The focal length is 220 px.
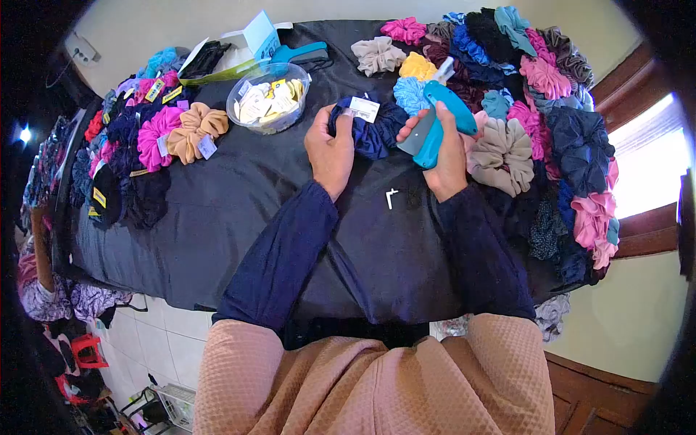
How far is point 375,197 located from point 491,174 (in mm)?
185

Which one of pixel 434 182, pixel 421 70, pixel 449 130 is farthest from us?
pixel 421 70

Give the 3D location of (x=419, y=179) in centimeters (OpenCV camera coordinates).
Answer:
(10.4, -7.2, 34.2)

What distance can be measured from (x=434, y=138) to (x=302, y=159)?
205mm

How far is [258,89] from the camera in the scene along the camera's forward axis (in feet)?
1.058

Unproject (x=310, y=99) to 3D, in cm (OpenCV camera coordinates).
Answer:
(-8.1, -23.1, 36.0)

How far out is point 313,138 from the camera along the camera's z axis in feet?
0.905

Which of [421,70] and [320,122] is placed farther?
[421,70]

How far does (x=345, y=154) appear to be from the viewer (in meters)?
0.276

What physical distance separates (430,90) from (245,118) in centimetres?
30.2

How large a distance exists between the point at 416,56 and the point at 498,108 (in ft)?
0.620

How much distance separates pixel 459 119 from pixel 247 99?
0.348 m

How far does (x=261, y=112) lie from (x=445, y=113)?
288 mm

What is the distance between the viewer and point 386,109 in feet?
1.070

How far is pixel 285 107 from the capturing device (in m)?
0.315

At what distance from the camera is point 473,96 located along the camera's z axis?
0.350m

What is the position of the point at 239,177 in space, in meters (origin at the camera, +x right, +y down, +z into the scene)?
(-0.191, -0.078, 0.330)

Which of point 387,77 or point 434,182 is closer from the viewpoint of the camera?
point 434,182

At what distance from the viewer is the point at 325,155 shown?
0.897ft

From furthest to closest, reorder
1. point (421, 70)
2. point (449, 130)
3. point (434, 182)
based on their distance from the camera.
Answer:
point (421, 70) > point (434, 182) > point (449, 130)

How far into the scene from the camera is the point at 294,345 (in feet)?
1.060

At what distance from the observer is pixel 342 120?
27.7 cm
